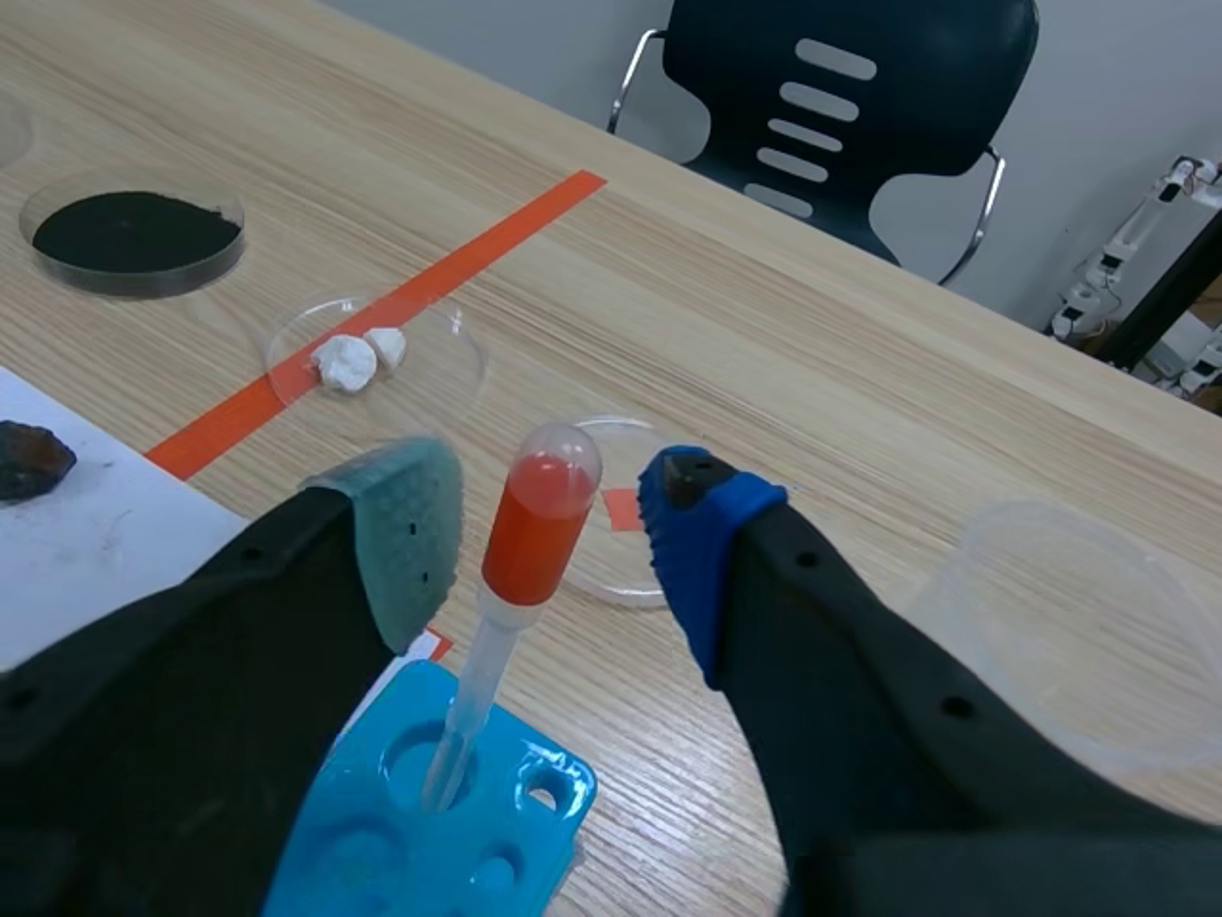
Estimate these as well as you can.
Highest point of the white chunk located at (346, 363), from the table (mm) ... 15
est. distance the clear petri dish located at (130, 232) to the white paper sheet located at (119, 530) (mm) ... 172
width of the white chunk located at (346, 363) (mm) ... 25
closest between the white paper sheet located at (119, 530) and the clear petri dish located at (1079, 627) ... white paper sheet
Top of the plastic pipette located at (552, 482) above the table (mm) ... 159
